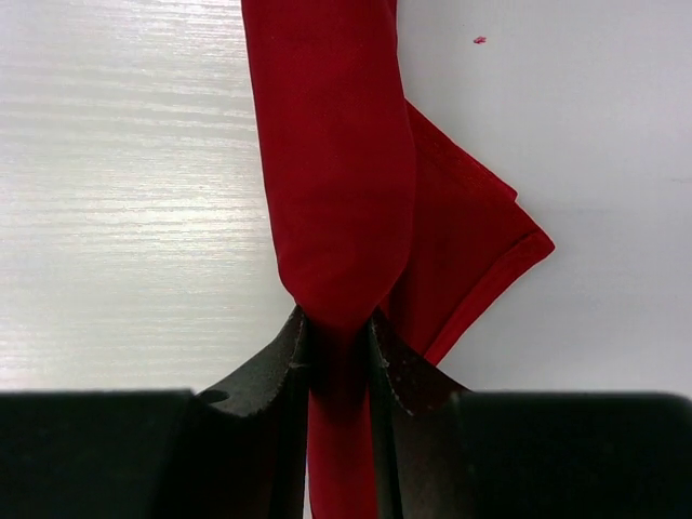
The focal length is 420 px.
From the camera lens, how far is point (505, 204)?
0.143 m

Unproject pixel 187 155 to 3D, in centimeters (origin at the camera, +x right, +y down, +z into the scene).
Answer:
(-5.1, -3.4, 13.7)

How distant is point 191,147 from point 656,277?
174 millimetres

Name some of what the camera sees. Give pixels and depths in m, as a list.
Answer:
- napkin (335, 162): 0.116 m

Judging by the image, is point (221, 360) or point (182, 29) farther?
point (221, 360)

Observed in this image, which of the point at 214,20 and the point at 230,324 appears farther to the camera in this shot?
the point at 230,324

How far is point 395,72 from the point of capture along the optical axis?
0.119 m

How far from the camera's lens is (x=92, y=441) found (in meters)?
0.029

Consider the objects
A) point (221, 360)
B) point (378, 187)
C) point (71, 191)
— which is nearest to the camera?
point (378, 187)

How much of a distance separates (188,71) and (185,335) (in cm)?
9.1

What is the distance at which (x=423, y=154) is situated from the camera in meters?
0.136

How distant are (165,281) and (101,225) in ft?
0.093

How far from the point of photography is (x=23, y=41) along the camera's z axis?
125 mm

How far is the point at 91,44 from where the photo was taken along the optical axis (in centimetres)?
12.6

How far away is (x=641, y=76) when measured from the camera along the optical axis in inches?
5.35

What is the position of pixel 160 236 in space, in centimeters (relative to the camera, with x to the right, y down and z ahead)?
(-6.3, -0.8, 14.5)

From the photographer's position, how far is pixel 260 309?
15.4 cm

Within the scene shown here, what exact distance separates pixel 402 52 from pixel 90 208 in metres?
0.114
